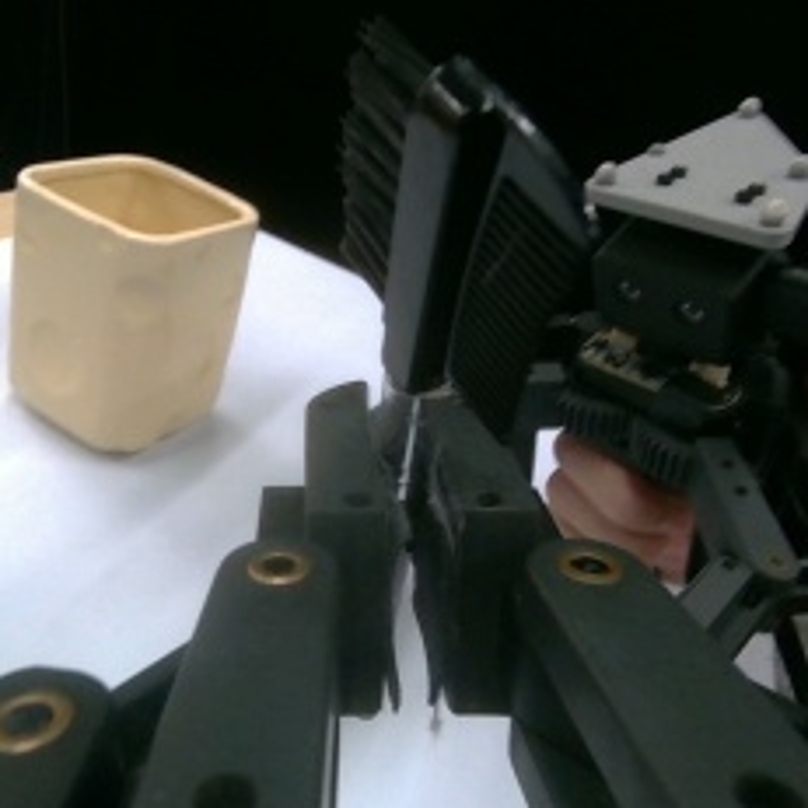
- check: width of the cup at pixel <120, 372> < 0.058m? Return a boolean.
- False
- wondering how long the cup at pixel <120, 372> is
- ~0.136m
